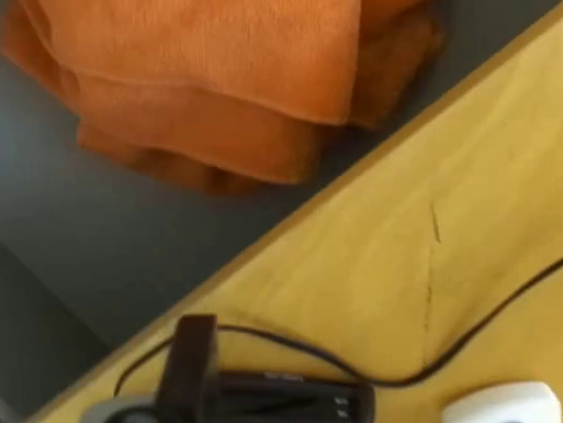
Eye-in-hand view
> Give me the depth of the towel at <216, 1>. Report lengths in inches.
20.1
> How far from the camera would you say the surface at <215, 145> is in inches?
22.9
> Distance between the towel at <216, 1> and the surface at <215, 145> please
Report lengths in inches.
4.3
